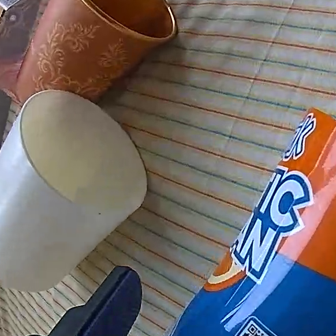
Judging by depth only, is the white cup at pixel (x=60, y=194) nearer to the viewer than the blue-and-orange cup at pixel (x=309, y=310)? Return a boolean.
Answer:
False
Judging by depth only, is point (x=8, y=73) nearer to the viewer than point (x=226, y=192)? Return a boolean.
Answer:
False
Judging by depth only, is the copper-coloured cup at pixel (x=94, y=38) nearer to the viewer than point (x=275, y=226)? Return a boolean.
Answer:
False
